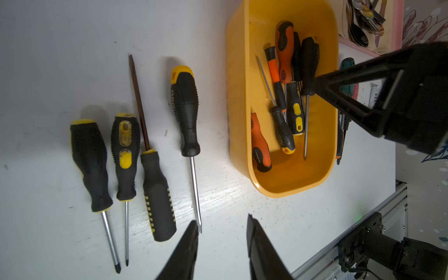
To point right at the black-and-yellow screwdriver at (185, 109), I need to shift 1.6 inches left and 1.4 inches up.
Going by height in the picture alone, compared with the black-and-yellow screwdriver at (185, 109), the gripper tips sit lower.
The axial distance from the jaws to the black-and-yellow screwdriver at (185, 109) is 4.1 inches.
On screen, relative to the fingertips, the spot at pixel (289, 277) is lower.
